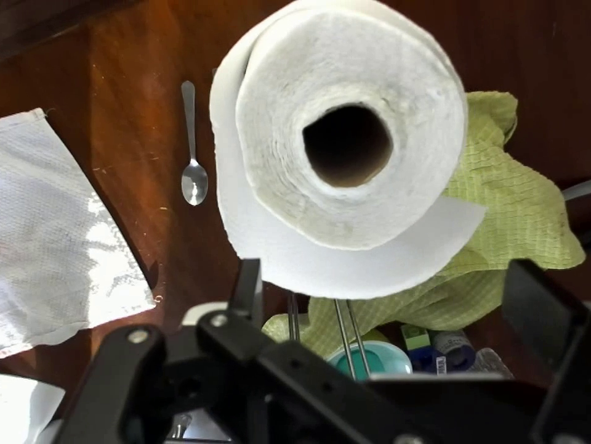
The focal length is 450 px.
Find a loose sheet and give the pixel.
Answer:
(357, 278)

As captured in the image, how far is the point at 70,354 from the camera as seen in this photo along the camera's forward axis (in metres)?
0.62

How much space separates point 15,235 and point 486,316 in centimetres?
62.5

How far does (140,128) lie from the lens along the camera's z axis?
19.50 inches

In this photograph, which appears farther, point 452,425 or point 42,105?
point 42,105

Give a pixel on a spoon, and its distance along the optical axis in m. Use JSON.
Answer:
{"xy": [194, 184], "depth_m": 0.518}

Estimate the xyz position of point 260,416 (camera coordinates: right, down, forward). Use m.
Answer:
(-0.008, 0.042, 0.098)

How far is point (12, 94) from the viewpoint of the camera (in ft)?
1.55

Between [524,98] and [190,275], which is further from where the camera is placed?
[190,275]

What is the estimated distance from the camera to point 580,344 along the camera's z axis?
0.317ft

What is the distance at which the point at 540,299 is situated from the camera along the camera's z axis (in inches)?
5.34

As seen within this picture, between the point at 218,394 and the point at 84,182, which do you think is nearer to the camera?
the point at 218,394

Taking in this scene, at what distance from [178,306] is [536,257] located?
0.44m

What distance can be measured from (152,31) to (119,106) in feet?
0.28

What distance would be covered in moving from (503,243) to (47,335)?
58.2 cm

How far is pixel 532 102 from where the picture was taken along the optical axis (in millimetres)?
516

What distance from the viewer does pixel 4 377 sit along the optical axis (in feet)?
2.02

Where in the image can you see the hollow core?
(348, 148)

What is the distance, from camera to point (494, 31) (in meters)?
0.48

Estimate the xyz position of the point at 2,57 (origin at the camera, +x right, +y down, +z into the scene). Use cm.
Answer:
(-29.5, -16.5, 45.9)
